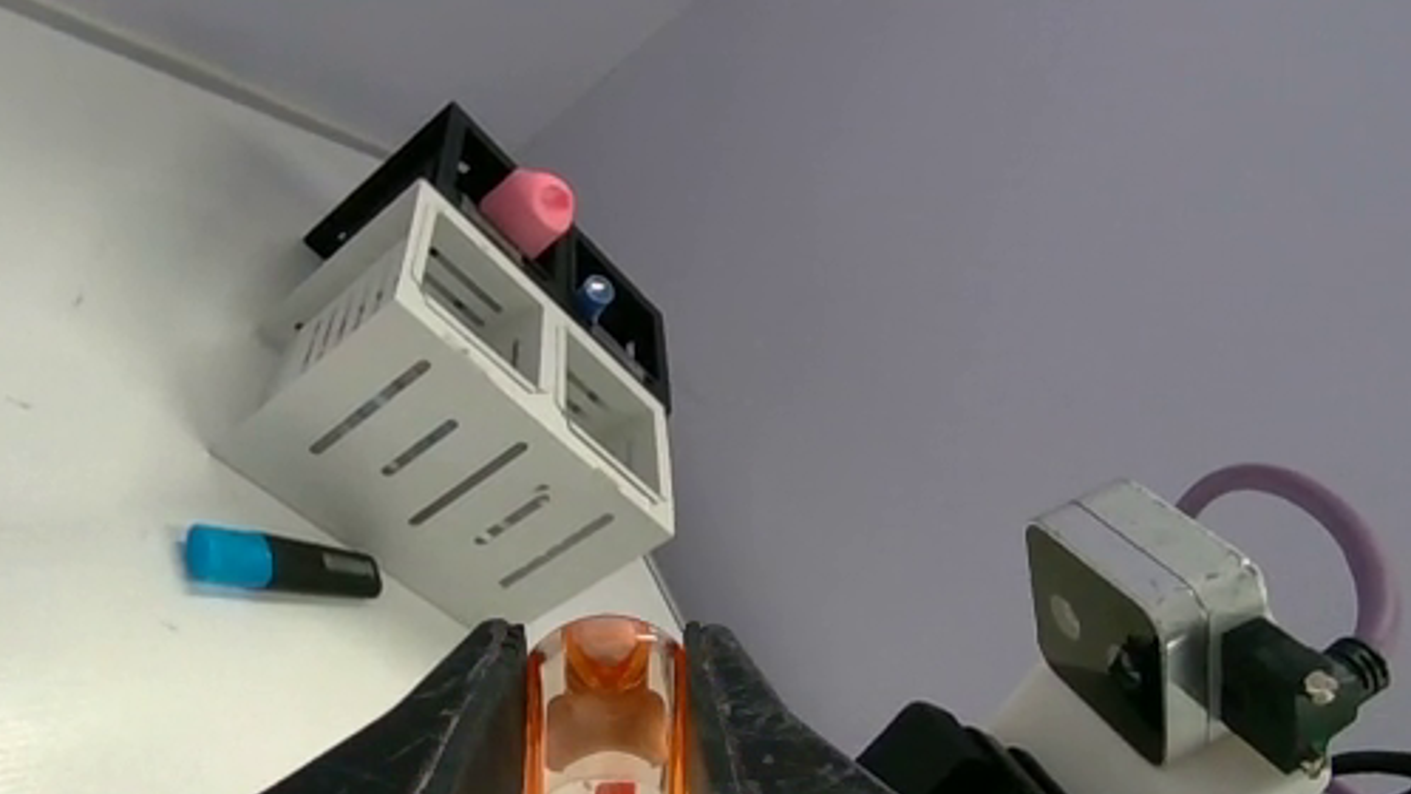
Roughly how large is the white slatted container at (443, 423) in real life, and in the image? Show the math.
Real size ≈ 21.9 cm
Edges: (296, 290), (598, 580)
Size in the image = √((598 − 296)² + (580 − 290)²) = 419 px
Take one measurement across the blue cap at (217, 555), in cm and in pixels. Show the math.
Real size ≈ 3.7 cm
Edges: (184, 552), (274, 561)
Size in the image = √((274 − 184)² + (561 − 552)²) = 90 px
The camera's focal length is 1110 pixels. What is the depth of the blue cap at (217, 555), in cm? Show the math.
Distance = focal length × real size / size in the image = 1110 × 3.7 / 90 = 45.6 cm
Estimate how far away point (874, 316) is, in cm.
80.2
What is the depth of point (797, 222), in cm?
83.0
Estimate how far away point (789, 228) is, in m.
0.834
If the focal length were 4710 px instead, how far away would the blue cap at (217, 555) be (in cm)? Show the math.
Distance = focal length × real size / size in the image = 4710 × 3.7 / 90 = 193.6 cm
